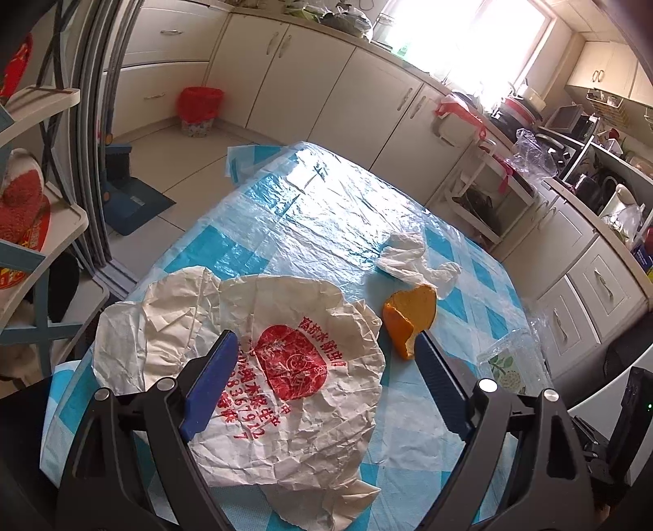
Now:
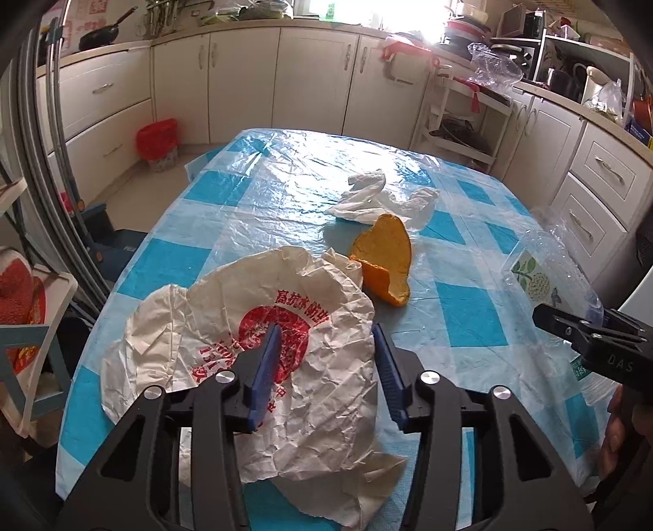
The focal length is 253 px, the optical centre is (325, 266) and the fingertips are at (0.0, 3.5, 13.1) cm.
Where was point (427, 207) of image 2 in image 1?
[451, 280]
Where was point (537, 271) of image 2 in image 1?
[512, 369]
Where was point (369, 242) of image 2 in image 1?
[403, 299]
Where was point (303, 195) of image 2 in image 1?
[352, 234]
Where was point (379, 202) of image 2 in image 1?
[414, 266]
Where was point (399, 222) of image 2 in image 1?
[434, 293]
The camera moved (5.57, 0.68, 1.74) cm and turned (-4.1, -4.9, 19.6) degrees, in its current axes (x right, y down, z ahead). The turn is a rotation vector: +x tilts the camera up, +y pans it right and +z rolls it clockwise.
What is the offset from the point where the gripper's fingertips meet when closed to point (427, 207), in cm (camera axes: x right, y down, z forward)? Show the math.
Same point in image 1: (451, 280)
Lens distortion: too large to triangulate
Depth by eye ≈ 21.7 cm
Right of the camera ≈ 9.6 cm
Down from the camera ≈ -5.5 cm
From the fingertips = (right, down, depth) - fingertips = (9.6, -5.5, 21.7) - (0.0, 3.5, 13.1) = (9.6, -9.0, 8.6) cm
Between the fingers? no
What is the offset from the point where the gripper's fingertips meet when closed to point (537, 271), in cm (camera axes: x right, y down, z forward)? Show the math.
Same point in image 1: (512, 369)
Lens distortion: too large to triangulate
Depth by eye ≈ 14.8 cm
Right of the camera ≈ 17.0 cm
Down from the camera ≈ 0.5 cm
From the fingertips = (right, down, depth) - fingertips = (17.0, 0.5, 14.8) - (0.0, 3.5, 13.1) = (17.0, -3.0, 1.7) cm
Between the fingers? no
